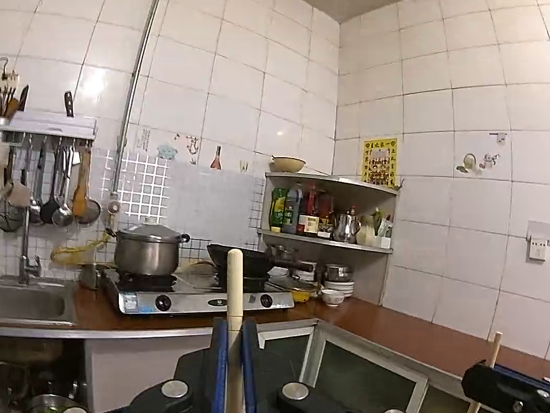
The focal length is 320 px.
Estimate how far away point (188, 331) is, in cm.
99.2
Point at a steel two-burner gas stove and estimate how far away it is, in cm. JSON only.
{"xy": [191, 291], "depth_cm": 112.0}
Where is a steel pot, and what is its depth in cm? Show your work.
Pixel: (145, 249)
Edges: (148, 224), (148, 275)
Size in pixels = 275 - 224 = 51 px
Physical size: about 18.3 cm
Distance from the camera = focal length * physical size / size in pixels = 320 * 18.3 / 51 = 114.8 cm
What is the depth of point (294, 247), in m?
1.878
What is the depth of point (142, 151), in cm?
140.6
